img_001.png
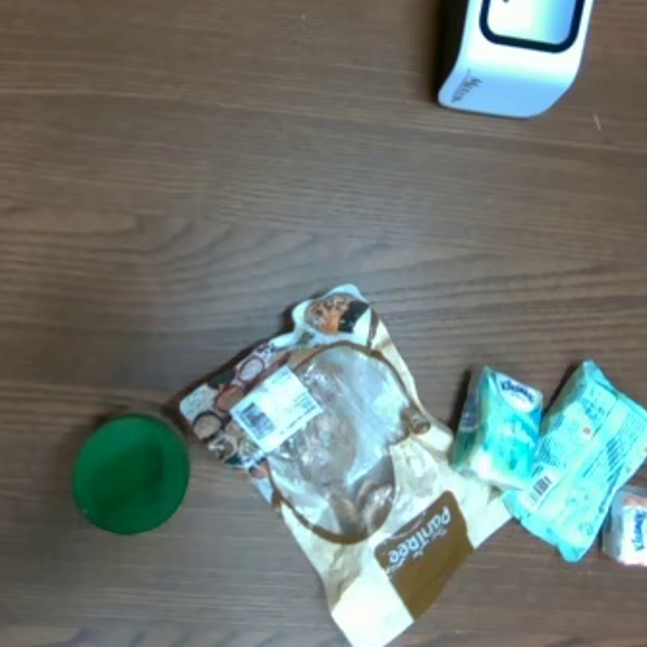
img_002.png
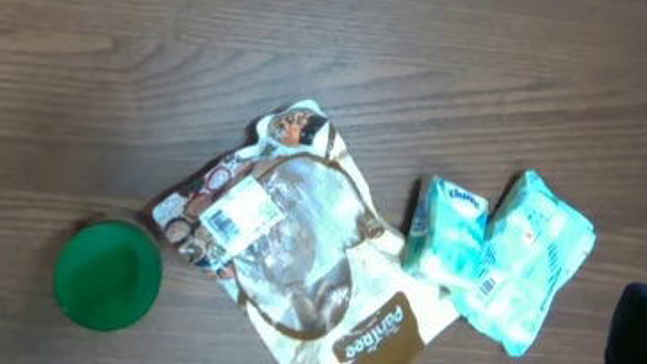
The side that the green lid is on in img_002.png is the left.
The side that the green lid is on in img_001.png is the left.
